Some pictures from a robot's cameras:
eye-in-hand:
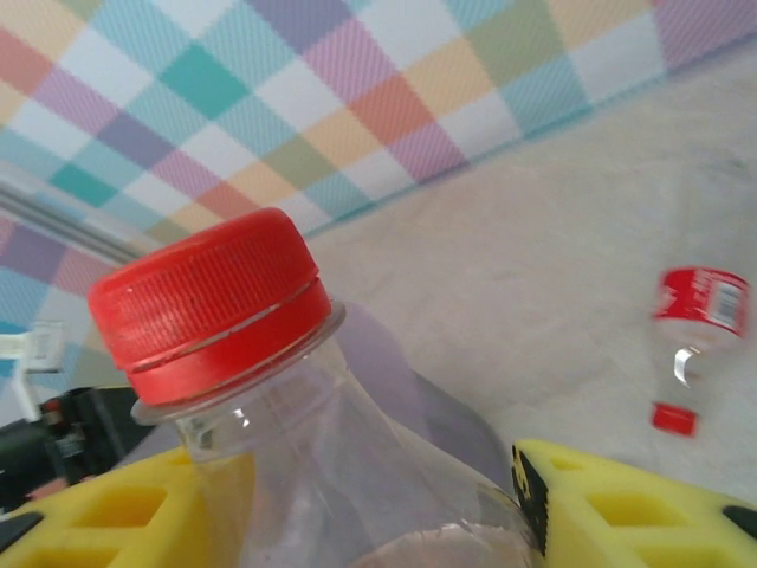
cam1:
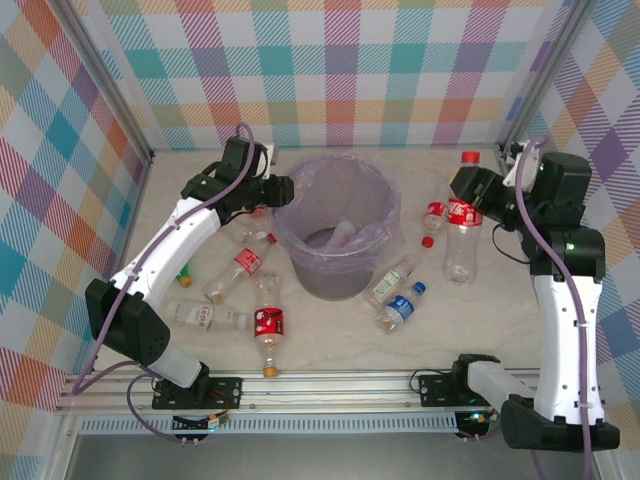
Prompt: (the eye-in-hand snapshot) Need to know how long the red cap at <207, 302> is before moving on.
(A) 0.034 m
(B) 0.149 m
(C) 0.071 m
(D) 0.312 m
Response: A

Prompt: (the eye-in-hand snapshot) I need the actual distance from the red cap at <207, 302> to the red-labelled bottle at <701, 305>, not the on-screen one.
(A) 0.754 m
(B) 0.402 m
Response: B

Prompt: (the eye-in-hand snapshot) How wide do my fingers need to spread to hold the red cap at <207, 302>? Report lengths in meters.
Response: 0.022 m

